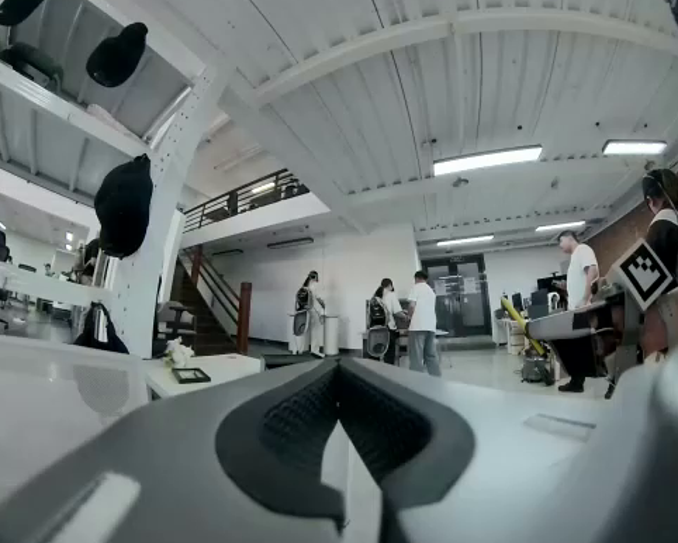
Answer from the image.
Is the surface at (403, 72) nearer to the camera than the surface at (338, 349), or the other way round? Format: JSON
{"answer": "surface at (403, 72)"}
How far is it from the surface at (403, 72) over to the surface at (501, 213)? Give it in m. Format: JSON
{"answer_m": 3.81}
What's the length of the vector from the surface at (369, 272) to the surface at (386, 203)? Give it in m. Format: JSON
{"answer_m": 1.41}
Which is closer: the surface at (259, 293), the surface at (369, 272)? Format: JSON
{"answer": "surface at (369, 272)"}
For my depth test, please say which of the surface at (356, 177) and the surface at (386, 203) is the farther object. Format: JSON
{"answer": "surface at (386, 203)"}
Say the depth of the surface at (501, 213). Give it in m. Format: JSON
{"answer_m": 3.75}
What is the Euclidean distance between the surface at (356, 177) and the surface at (338, 349)? Give it in m. Format: JSON
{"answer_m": 3.02}
